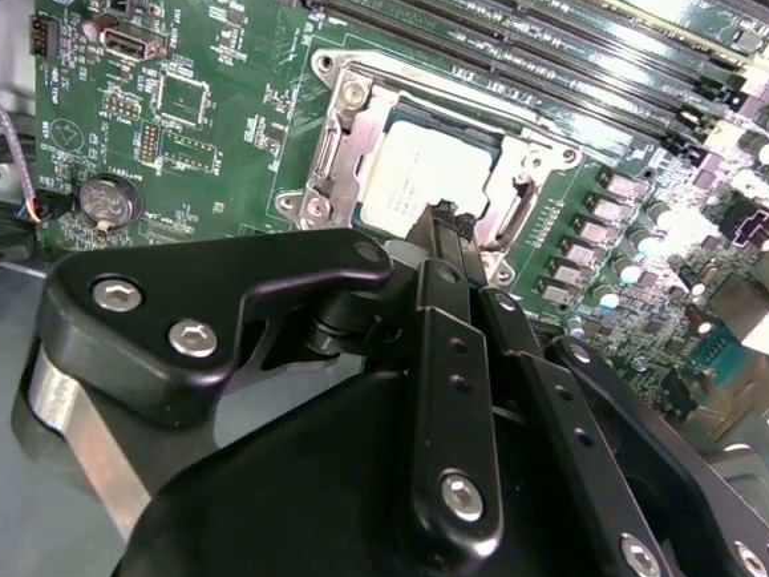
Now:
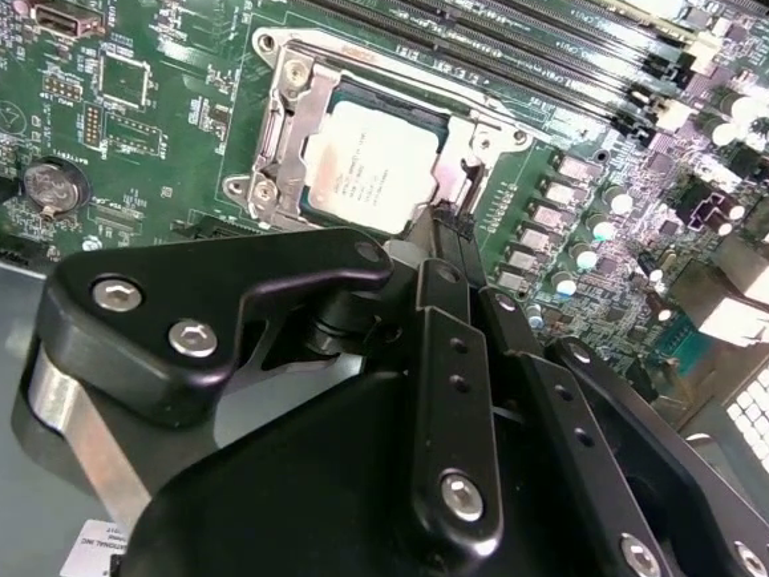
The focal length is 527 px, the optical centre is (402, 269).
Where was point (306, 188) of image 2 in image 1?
[358, 204]
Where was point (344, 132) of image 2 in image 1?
[399, 150]
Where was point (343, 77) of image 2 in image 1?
[400, 98]
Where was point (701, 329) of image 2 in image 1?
[744, 342]
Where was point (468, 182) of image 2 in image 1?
[517, 199]
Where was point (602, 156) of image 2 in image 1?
[648, 173]
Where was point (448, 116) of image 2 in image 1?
[501, 135]
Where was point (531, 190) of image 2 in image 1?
[578, 207]
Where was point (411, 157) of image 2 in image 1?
[463, 174]
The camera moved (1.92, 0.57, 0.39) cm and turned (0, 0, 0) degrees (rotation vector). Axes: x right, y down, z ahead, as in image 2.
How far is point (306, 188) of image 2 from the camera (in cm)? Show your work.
Same point in image 1: (358, 204)
Lens distortion: small
Corrected for the turn = (358, 204) rotated by (0, 0, 0) degrees = (358, 204)
Parallax in x = 358 - 306 = 52 px
Pixels from centre = 358 - 402 = -44 px
Depth = (focal length * move right - pixels from centre * move ahead) / parallax = (527 * 1.92 - (-44) * 0.39) / 52 = (1011.84 - (-17.16)) / 52 = 1029 / 52 = 19.8 cm
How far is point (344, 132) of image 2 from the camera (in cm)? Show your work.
Same point in image 1: (399, 150)
Lens distortion: small
Corrected for the turn = (399, 150) rotated by (0, 0, 0) degrees = (399, 150)
Parallax in x = 399 - 344 = 55 px
Pixels from centre = 399 - 402 = -3 px
Depth = (focal length * move right - pixels from centre * move ahead) / parallax = (527 * 1.92 - (-3) * 0.39) / 55 = (1011.84 - (-1.17)) / 55 = 1013.01 / 55 = 18.4 cm
